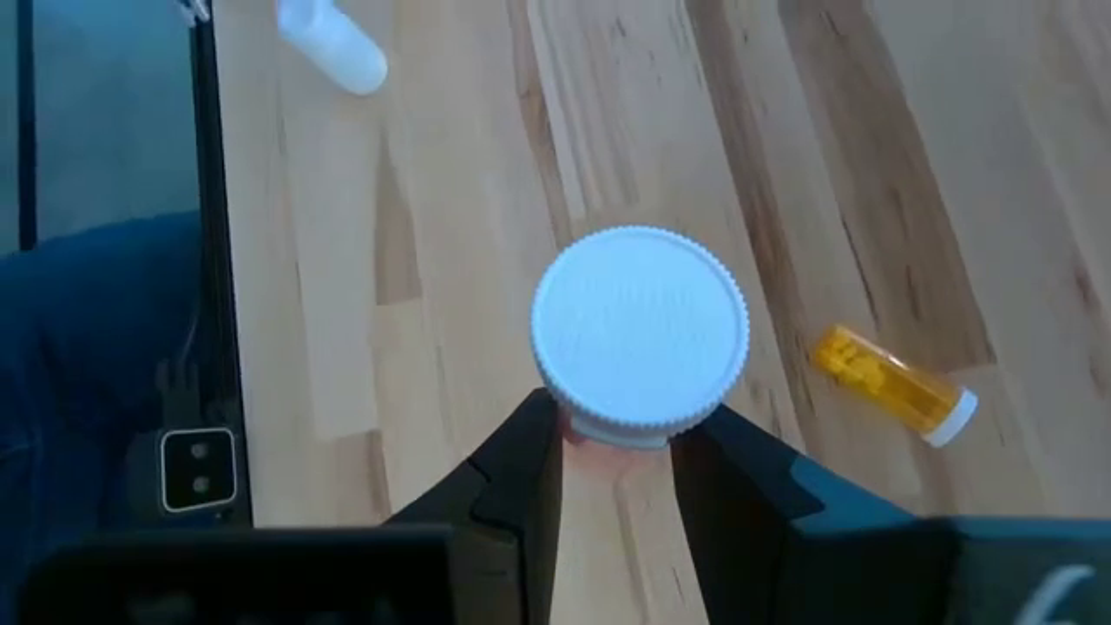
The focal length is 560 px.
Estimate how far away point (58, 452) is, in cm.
58.3
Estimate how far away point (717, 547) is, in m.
0.08
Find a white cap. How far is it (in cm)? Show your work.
Pixel: (637, 304)
Opposite edges: (584, 240), (696, 424)
Apparent size = √((696 - 584)² + (424 - 240)²) = 215 px
Real size ≈ 2.7 cm
Distance = focal length · real size / apparent size = 560 · 2.7 / 215 = 7.0 cm
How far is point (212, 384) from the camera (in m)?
0.35
